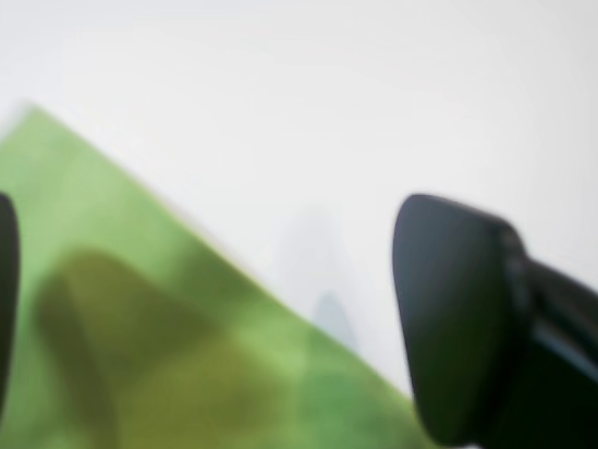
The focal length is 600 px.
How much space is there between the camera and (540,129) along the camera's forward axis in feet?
0.52

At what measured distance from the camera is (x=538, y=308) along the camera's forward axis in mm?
72

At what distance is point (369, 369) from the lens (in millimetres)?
133

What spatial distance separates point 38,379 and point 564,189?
13.0cm

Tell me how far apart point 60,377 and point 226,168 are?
63mm

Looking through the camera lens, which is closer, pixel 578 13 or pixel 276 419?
pixel 276 419

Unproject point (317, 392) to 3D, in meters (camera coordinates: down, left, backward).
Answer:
(0.037, -0.004, -0.130)

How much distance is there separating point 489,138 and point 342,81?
0.125ft

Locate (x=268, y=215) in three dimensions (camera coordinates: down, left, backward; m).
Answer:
(-0.002, 0.008, -0.142)

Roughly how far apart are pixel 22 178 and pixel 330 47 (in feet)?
0.28

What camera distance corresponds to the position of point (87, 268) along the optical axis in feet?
0.44

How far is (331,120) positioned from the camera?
0.15 m

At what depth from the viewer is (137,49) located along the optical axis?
155 mm

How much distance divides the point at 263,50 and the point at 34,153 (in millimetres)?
64

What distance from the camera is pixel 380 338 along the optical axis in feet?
0.44

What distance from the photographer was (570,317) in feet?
0.23

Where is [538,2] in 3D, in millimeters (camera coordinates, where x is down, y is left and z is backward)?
(-57, -60, -172)

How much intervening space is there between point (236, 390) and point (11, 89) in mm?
95

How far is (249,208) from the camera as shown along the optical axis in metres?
0.14
